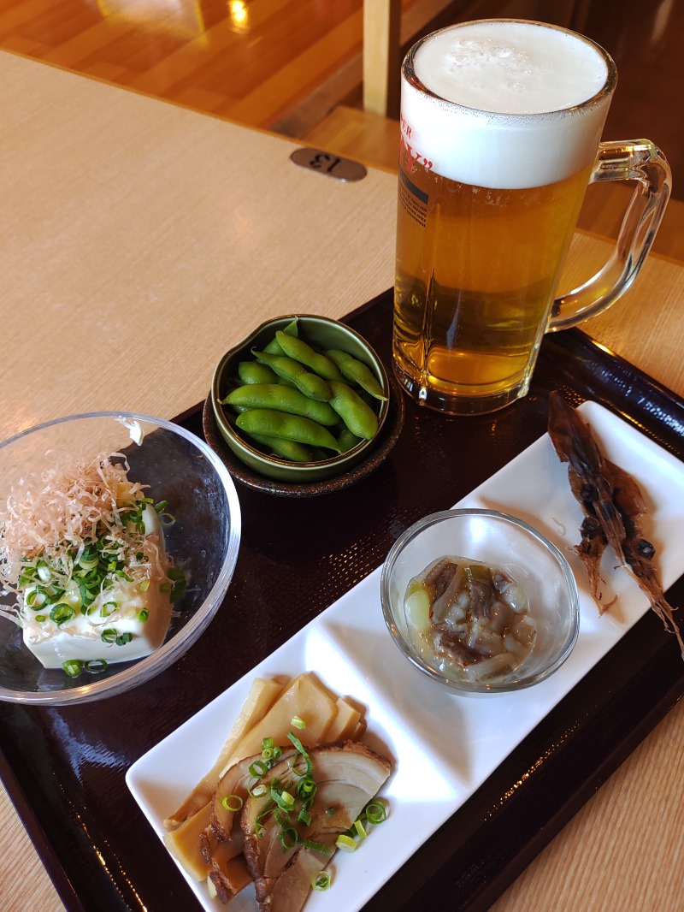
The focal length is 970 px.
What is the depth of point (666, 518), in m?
0.435
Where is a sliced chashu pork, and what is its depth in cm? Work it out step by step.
Position in the image: (229, 831)
Endpoints: (220, 898), (242, 760)
Apparent size = √((242 - 220)² + (898 - 760)²) = 140 px
Real size ≈ 5.0 cm
Distance from the camera = focal length · real size / apparent size = 970 · 5.0 / 140 = 34.6 cm
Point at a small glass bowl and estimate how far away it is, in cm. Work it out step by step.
Position in the image: (497, 553)
Endpoints: (397, 540), (575, 636)
Apparent size = √((575 - 397)² + (636 - 540)²) = 202 px
Real size ≈ 8.6 cm
Distance from the camera = focal length · real size / apparent size = 970 · 8.6 / 202 = 41.3 cm
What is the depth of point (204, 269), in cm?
57.1
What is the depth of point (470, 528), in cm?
42.2
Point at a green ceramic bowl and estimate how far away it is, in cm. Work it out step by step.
Position in the image: (318, 341)
Endpoints: (258, 472), (333, 321)
Apparent size = √((333 - 258)² + (472 - 321)²) = 169 px
Real size ≈ 7.7 cm
Distance from the camera = focal length · real size / apparent size = 970 · 7.7 / 169 = 44.2 cm
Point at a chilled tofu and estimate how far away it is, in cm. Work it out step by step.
Position in the image: (104, 619)
Endpoints: (35, 654), (168, 586)
Apparent size = √((168 - 35)² + (654 - 586)²) = 149 px
Real size ≈ 6.0 cm
Distance from the camera = focal length · real size / apparent size = 970 · 6.0 / 149 = 39.1 cm
